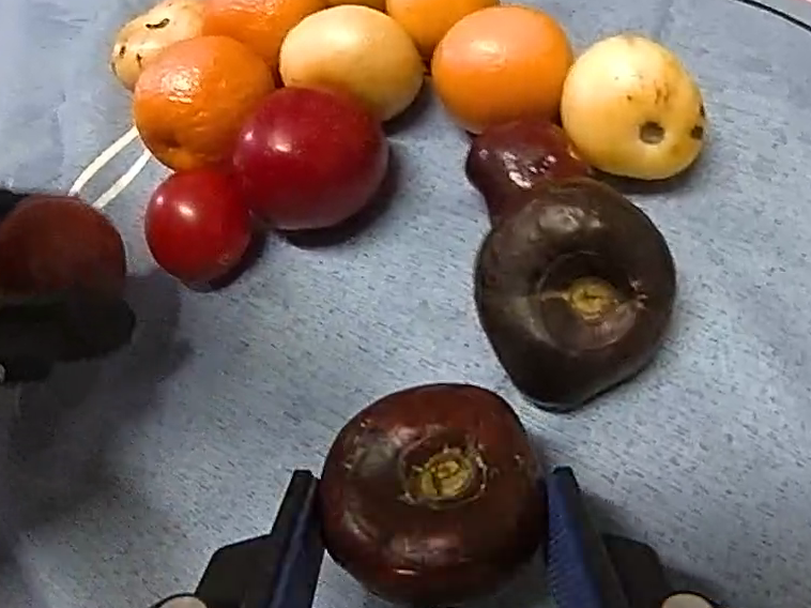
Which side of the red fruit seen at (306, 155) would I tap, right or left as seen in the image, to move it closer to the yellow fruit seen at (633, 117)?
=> Left
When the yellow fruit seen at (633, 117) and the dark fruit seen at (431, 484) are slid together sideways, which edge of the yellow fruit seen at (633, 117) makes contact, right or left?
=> Left
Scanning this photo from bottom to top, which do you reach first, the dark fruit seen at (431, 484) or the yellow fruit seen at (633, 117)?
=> The dark fruit
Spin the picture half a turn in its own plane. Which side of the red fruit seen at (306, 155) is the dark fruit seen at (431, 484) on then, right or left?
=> Left
